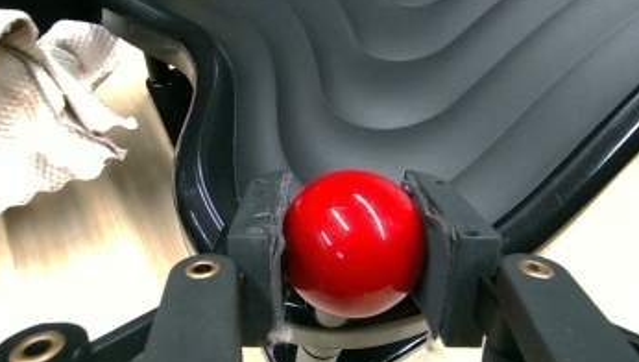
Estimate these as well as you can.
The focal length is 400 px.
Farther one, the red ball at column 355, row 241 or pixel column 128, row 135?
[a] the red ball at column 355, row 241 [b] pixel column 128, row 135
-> b
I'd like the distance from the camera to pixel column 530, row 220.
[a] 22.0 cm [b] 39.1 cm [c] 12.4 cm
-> c
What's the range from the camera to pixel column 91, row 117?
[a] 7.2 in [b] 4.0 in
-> a
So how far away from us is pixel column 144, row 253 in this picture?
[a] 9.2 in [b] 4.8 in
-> a
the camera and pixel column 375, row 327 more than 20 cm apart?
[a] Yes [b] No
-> b
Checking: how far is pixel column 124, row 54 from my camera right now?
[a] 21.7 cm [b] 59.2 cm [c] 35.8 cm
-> c
